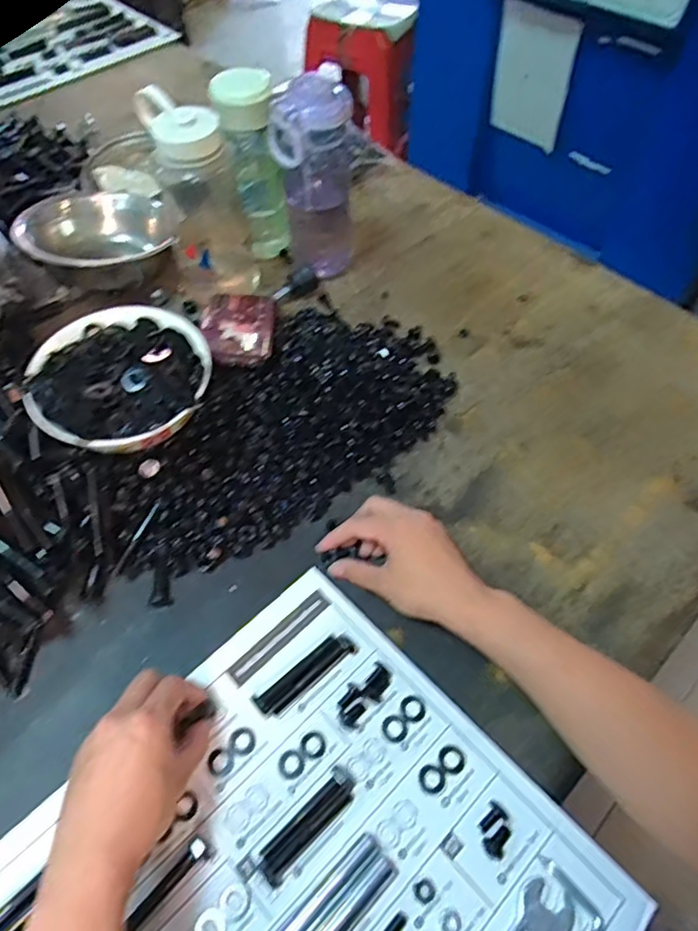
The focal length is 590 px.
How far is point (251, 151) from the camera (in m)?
0.658
